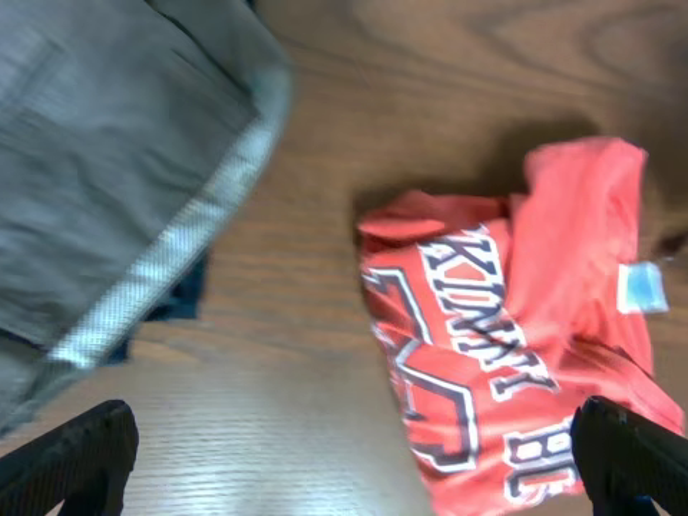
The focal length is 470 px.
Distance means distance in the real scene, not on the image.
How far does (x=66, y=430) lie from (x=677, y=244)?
445mm

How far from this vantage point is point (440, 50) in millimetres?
349

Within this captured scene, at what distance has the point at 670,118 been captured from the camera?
382mm

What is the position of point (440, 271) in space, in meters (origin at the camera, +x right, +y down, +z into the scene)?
(0.060, 0.008, 0.287)

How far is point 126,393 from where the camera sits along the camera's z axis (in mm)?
301

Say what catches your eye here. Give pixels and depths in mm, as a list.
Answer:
- grey-khaki shorts [37, 187]: 212 mm

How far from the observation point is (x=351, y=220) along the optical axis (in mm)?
332

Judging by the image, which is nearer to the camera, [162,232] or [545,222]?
[162,232]

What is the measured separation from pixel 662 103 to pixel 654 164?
5.3 cm

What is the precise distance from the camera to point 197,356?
31.0cm

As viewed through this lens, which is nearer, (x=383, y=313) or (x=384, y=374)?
(x=383, y=313)

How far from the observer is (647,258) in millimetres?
372

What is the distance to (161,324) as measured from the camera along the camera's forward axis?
30.6 centimetres

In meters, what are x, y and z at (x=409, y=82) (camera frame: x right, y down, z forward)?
(0.048, -0.130, 0.343)

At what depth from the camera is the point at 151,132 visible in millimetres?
233

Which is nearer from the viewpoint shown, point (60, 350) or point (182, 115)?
point (60, 350)

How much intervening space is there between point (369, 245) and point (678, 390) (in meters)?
0.29

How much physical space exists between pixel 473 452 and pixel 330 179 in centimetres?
20.5
